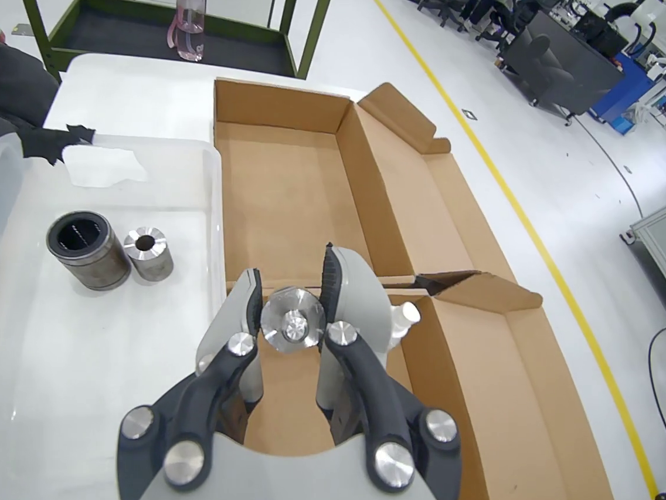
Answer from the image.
Need to know how long the small silver cylinder at [148, 255] is before moving on. In metres, please. Answer in a sentence. -> That's around 0.060 m.
The dark sleeve at [86, 252] — depth? In metres, please. Answer in a sentence. -> That's 0.238 m.
Depth to the small silver cylinder at [148, 255], please. In metres, please. Tell me briefly. -> 0.270 m from the camera.
